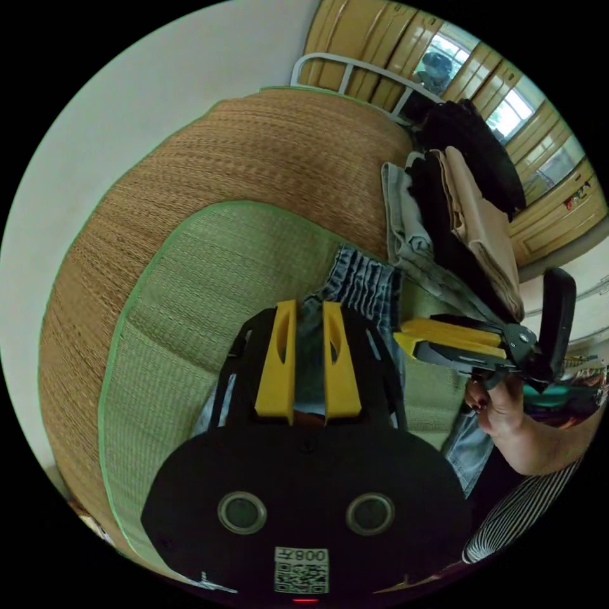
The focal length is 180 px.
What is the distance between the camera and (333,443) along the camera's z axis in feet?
0.154

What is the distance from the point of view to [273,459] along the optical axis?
43 mm
